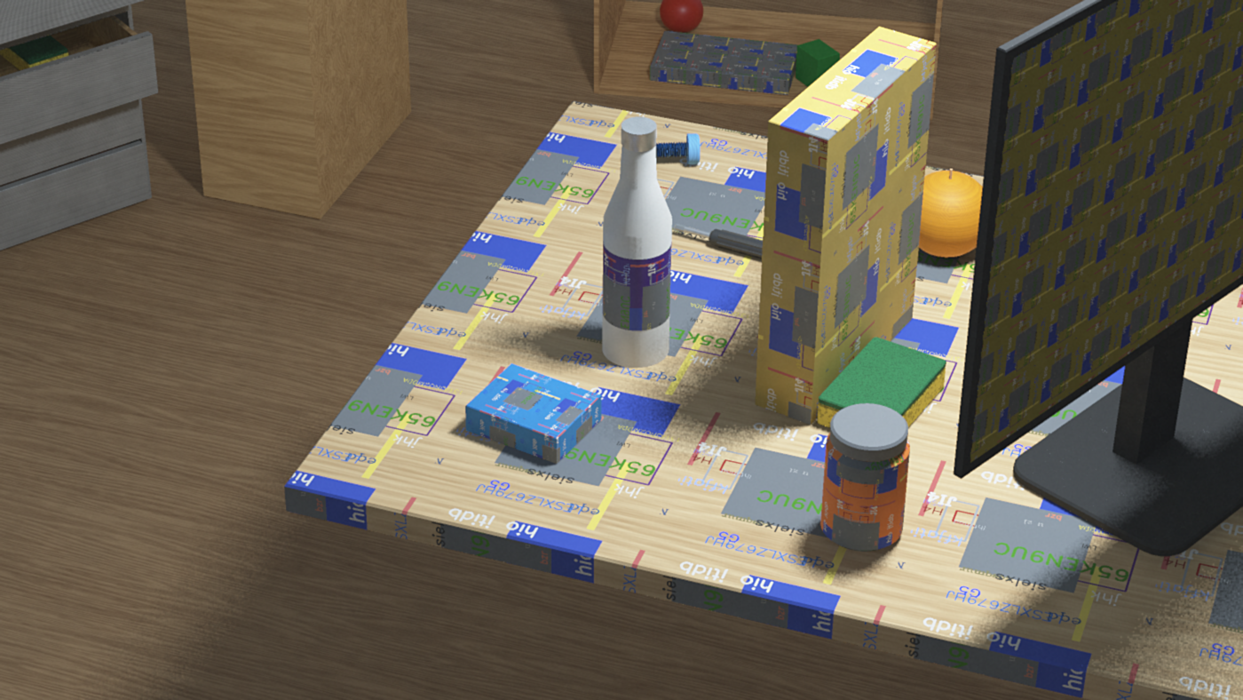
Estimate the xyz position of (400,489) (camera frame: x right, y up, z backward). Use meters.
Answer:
(-0.184, -0.116, -2.210)

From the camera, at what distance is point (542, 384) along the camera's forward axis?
2288 millimetres

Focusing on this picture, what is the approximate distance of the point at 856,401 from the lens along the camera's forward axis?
2.269 m

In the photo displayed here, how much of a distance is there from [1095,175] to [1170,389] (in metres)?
0.336

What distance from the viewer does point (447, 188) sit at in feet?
13.006

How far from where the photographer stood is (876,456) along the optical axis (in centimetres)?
208.9

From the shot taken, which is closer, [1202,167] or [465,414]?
[1202,167]

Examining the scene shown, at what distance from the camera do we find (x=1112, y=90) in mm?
1912

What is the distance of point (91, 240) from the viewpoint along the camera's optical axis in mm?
3838

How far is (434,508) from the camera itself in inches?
86.19

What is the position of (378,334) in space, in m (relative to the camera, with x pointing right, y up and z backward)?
(-0.335, 0.021, -3.647)

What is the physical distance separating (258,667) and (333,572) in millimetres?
188

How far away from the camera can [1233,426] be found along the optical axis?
2.276m

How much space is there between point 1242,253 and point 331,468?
78.0cm

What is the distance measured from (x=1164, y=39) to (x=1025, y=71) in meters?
0.178

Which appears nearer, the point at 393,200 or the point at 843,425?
the point at 843,425

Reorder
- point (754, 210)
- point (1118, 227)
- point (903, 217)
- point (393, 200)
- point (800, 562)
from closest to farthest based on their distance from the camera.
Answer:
point (1118, 227) < point (800, 562) < point (903, 217) < point (754, 210) < point (393, 200)
